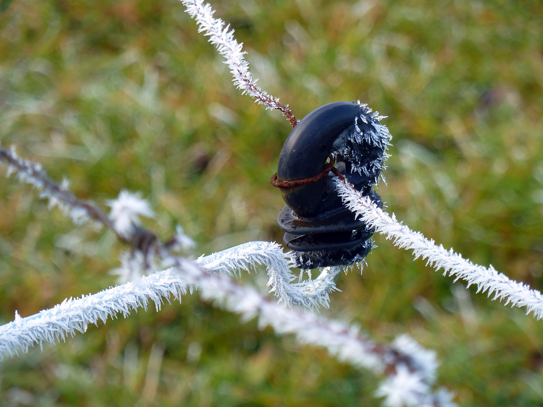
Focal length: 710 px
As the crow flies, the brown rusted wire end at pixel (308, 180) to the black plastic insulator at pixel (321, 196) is 0.4in.
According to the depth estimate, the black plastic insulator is 9.0in from the camera.
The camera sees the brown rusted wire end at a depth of 8.7in.
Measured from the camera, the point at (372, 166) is 9.1in away.
